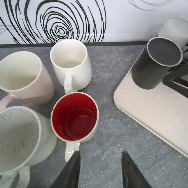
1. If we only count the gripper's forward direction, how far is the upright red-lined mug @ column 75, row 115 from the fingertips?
Projected onto the approach axis, the distance from the fingertips to the upright red-lined mug @ column 75, row 115 comes to 15.0 cm.
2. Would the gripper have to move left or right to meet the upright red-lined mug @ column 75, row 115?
The upright red-lined mug @ column 75, row 115 is positioned to the gripper's left.
